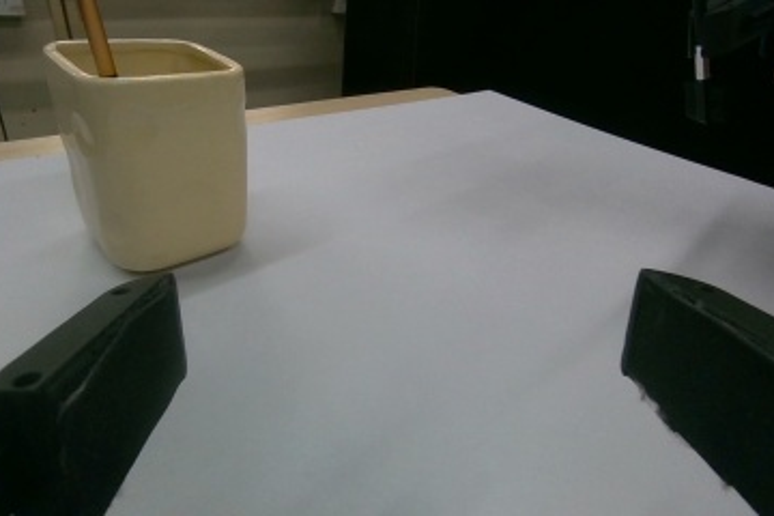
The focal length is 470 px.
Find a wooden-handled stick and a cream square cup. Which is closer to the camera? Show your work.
Wooden-handled stick: at (95, 29), depth ≈ 18.9 cm
Cream square cup: at (153, 123), depth ≈ 21.9 cm
Depths: 18.9 < 21.9
Closer: wooden-handled stick
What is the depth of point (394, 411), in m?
0.209
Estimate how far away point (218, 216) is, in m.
0.272
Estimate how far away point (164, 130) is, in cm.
22.4
